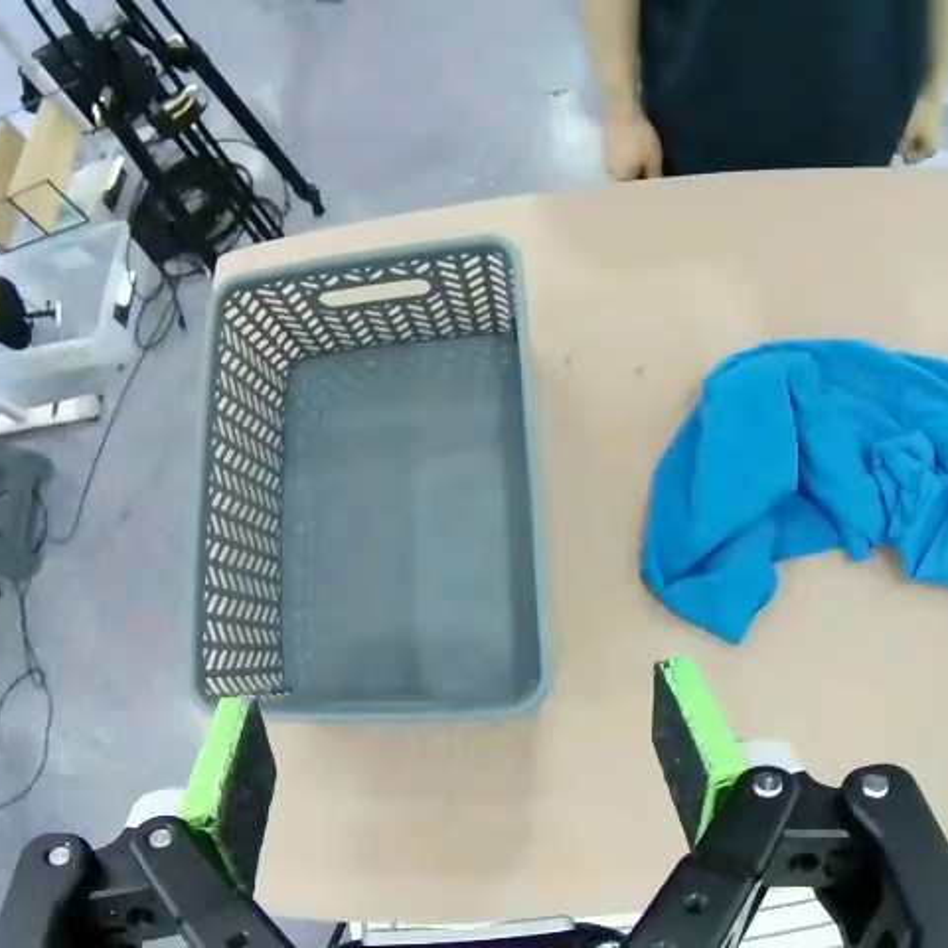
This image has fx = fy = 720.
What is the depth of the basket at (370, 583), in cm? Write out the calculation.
Actual span ≈ 24.1 cm
Opposite edges: (201, 494), (532, 475)
Apparent span = sqrt((532 - 201)^2 + (494 - 475)^2) = 332 px
Distance from the camera = focal length * actual span / apparent span = 720 * 24.1 / 332 = 52.3 cm
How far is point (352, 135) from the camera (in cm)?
176.8
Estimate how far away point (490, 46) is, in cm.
178.5
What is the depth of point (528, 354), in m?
0.43
